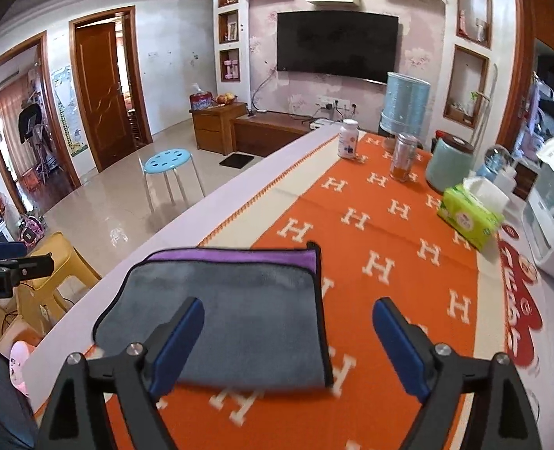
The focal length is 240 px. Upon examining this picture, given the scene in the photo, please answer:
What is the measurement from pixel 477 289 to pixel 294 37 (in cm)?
230.0

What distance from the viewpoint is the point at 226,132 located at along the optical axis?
223.8cm

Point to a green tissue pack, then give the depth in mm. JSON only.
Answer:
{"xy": [469, 217], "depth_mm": 350}

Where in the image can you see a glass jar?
(403, 158)

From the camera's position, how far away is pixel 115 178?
2205mm

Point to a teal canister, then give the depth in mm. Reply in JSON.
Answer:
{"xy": [448, 168], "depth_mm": 449}

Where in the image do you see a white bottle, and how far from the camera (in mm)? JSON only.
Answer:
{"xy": [348, 139], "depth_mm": 574}

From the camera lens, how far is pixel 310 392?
0.206 metres

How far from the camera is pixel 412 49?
1275mm

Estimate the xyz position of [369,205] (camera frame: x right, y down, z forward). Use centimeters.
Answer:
(18.4, -3.9, 44.9)

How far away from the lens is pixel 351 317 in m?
0.275

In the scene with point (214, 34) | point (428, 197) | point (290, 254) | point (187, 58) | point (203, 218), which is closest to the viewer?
point (290, 254)

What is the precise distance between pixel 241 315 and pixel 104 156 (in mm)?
3355

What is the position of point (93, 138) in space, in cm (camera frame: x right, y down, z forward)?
(-241.0, -114.7, 230.3)

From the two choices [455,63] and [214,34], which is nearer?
[455,63]

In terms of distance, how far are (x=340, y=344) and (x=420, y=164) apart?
59.8 cm

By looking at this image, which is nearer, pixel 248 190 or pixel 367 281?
pixel 367 281

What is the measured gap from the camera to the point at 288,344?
23.4 cm

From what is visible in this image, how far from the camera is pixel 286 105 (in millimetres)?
2232

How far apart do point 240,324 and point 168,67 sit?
12.038 ft

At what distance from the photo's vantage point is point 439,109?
1375 millimetres
